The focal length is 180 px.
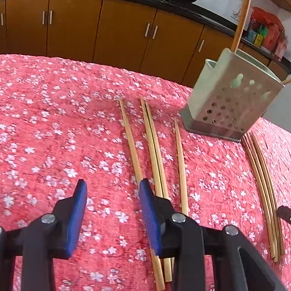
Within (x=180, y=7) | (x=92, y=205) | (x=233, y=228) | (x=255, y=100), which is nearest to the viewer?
(x=233, y=228)

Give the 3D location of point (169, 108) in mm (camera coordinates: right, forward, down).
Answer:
(43, 305, -63)

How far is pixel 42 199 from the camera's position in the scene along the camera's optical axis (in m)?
0.143

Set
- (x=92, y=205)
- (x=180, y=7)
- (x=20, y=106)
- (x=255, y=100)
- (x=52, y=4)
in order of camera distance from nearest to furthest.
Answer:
(x=92, y=205) < (x=20, y=106) < (x=255, y=100) < (x=52, y=4) < (x=180, y=7)

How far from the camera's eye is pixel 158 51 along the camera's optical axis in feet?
4.032

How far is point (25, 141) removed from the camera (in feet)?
0.572

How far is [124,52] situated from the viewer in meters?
1.217

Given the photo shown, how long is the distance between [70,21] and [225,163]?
50.63 inches

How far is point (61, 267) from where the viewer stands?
11.2cm

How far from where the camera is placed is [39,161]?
0.167m

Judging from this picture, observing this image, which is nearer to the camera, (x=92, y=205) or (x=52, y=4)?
(x=92, y=205)

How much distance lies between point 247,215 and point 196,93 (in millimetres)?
193

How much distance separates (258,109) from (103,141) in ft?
0.818

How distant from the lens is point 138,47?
1.193 metres

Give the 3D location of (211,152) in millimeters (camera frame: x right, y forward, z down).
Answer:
(103, 266, 11)

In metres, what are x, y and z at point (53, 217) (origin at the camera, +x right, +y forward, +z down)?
(-0.040, 0.070, 0.034)

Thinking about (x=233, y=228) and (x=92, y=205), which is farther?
(x=92, y=205)

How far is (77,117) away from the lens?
225 millimetres

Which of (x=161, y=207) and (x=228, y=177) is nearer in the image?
(x=161, y=207)

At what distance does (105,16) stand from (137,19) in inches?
8.77

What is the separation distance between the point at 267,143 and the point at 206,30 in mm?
1135

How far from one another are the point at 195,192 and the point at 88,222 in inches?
4.97

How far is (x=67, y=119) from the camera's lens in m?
0.218
